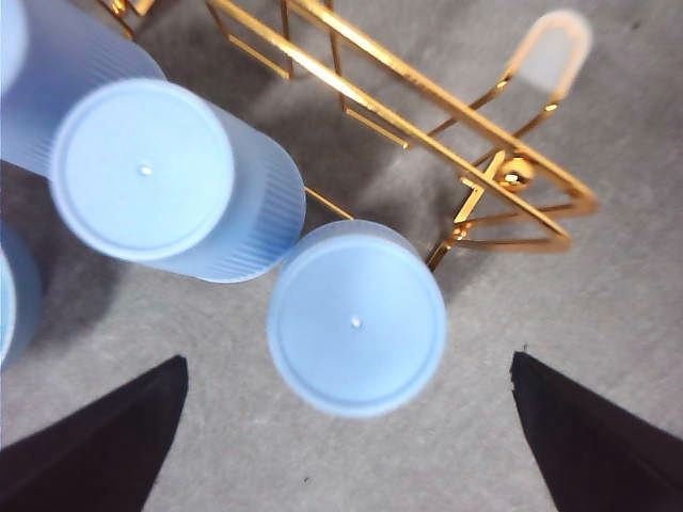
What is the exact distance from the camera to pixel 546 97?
288mm

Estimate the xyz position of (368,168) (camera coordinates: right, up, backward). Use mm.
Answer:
(11, 53, -291)

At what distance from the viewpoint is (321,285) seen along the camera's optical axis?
0.149 metres

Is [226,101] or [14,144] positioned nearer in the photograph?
[14,144]

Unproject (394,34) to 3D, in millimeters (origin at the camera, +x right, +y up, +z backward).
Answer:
(26, 131, -288)

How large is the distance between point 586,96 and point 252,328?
0.244m

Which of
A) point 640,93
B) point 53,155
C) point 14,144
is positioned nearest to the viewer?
point 53,155

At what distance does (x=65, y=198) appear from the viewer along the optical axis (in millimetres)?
148

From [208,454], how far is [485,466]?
171mm

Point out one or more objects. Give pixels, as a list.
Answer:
- rack [470, 160]

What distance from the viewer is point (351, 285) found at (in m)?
0.149

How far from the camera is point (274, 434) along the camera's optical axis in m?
0.299

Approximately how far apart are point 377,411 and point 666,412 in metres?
0.239

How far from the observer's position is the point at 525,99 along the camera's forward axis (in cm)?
28.8

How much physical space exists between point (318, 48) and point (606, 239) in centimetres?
20.7

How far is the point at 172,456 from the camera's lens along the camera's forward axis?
30.1 cm

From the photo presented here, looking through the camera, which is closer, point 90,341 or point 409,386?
point 409,386

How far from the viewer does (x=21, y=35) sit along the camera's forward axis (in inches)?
5.79
